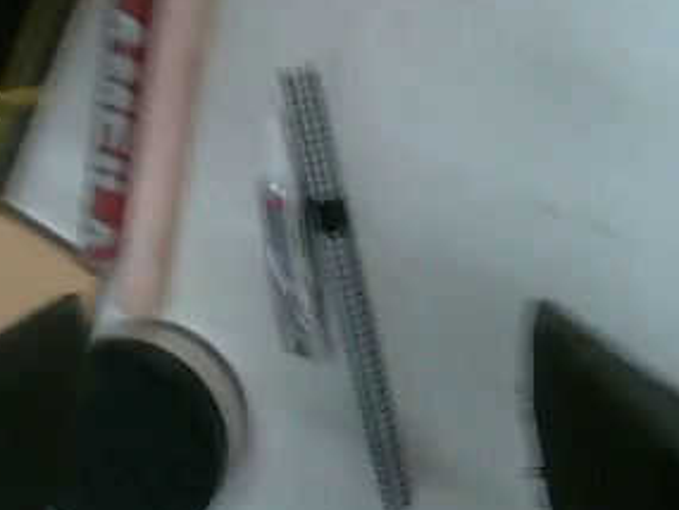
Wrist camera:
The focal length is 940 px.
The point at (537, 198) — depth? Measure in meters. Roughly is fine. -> Roughly 0.25 m.
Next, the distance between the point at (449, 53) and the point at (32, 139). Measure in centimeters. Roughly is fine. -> About 13 cm, straight-line.
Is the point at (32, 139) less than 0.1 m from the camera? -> Nope
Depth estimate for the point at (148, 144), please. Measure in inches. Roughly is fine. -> I'd say 10 in.
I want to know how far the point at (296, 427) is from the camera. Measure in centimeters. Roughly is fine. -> Approximately 28 cm.
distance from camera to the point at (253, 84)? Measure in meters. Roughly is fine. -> Maybe 0.26 m.
